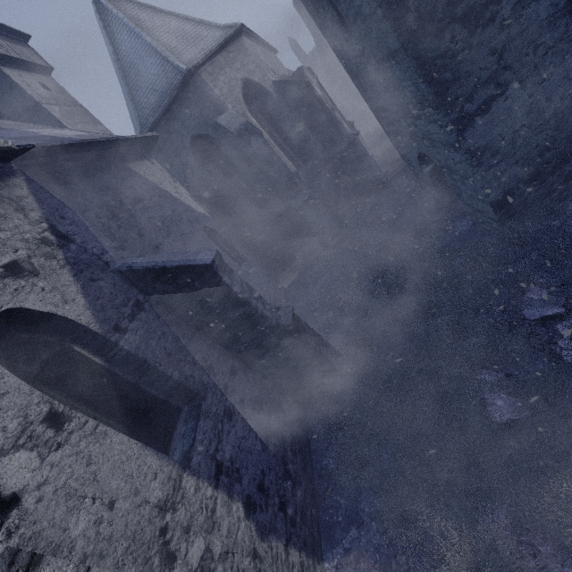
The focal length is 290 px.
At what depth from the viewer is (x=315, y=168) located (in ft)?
38.1

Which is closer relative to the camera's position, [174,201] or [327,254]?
[174,201]

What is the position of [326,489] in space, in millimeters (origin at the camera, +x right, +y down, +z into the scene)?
(716, 3582, 5039)

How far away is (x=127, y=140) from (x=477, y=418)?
10.2 meters

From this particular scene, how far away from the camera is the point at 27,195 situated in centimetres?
437

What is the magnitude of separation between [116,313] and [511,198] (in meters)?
7.31

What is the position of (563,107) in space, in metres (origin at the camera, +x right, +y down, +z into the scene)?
(4.68, -3.01, 4.83)

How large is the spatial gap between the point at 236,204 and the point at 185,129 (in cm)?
304

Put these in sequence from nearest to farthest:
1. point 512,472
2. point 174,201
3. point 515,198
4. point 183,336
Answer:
point 512,472
point 183,336
point 515,198
point 174,201

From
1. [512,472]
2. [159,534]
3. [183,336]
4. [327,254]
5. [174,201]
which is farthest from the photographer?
[327,254]

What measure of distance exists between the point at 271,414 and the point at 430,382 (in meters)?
2.94

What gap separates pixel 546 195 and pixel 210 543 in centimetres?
785

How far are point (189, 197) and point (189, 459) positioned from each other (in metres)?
8.79

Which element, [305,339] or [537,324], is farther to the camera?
[305,339]

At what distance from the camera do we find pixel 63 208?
15.6 feet

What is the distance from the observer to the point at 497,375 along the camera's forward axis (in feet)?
13.5

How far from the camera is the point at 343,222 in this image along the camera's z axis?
12.1 metres

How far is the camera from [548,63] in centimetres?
454

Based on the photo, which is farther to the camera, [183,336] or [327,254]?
[327,254]

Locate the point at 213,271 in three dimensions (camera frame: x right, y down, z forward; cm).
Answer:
(-121, -25, 475)

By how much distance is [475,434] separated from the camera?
377cm

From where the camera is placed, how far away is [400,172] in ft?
38.9

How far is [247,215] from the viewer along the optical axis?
36.5 feet
